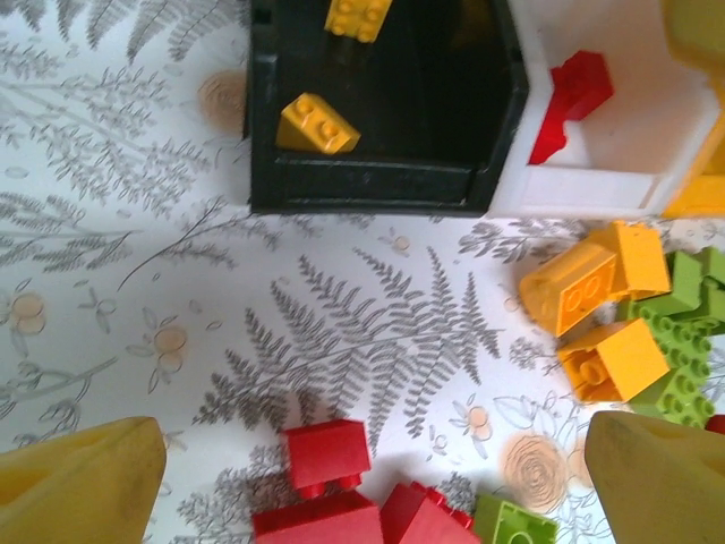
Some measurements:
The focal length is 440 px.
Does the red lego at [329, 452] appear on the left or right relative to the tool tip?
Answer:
Left.
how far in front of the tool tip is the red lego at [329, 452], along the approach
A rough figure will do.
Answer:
0.06 m.
